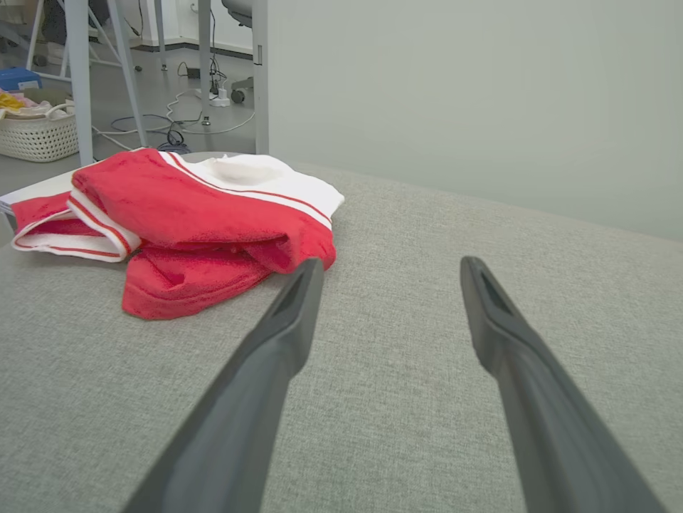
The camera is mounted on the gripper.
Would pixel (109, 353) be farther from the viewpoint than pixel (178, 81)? no
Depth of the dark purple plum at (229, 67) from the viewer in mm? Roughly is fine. I can't see the dark purple plum here.
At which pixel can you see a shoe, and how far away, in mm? This photo doesn't show any shoe.
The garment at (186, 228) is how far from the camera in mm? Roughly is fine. Around 236mm.
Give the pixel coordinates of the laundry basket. (29, 128)
